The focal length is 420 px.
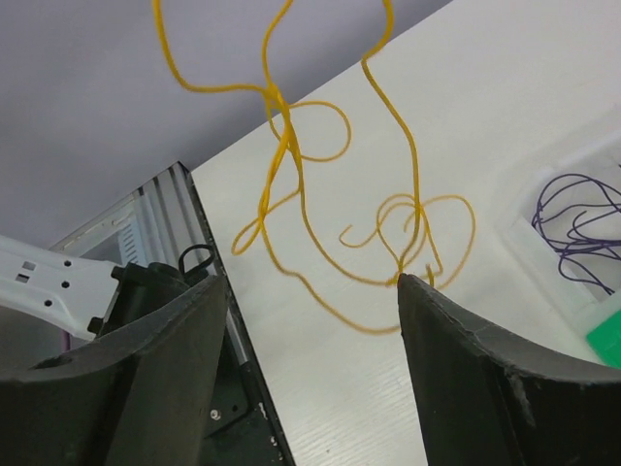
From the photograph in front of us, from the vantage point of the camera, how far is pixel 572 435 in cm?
5.4

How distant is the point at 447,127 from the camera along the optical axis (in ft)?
1.645

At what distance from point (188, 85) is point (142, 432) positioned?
587mm

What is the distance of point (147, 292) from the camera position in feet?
1.200

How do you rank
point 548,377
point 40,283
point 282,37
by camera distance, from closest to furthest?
point 548,377
point 40,283
point 282,37

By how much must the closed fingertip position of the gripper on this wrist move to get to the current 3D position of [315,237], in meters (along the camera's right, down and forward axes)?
(0.007, -0.012, 0.347)

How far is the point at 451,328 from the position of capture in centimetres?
9.3

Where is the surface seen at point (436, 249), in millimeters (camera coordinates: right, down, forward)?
(130, 18, 430)

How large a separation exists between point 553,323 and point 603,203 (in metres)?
0.124

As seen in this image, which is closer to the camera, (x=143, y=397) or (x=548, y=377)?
(x=548, y=377)

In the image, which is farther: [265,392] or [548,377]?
[265,392]

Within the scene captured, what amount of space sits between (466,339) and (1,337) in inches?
29.11

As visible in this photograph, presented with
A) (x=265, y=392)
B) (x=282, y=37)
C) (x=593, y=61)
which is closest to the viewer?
(x=265, y=392)

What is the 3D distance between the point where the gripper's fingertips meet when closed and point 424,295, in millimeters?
46

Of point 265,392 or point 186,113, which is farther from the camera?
point 186,113

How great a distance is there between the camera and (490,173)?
1.477 ft

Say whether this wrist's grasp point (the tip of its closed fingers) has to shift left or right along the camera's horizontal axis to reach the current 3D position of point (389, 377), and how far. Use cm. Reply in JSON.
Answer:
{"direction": "right", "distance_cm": 7.4}

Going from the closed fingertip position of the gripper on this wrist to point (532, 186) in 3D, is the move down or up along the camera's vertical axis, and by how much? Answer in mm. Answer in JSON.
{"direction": "up", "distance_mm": 56}

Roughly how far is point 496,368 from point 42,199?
709 mm

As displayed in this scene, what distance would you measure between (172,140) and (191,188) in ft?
0.269

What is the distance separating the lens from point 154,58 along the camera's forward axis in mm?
549

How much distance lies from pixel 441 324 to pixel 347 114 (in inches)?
20.15

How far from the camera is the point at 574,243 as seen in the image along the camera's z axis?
374 millimetres

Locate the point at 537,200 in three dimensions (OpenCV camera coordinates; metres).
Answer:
(0.193, -0.028, 0.353)

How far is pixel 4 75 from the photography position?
0.496 metres

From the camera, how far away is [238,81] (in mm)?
617

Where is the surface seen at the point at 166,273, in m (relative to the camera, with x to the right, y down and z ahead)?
(-0.132, 0.037, 0.386)
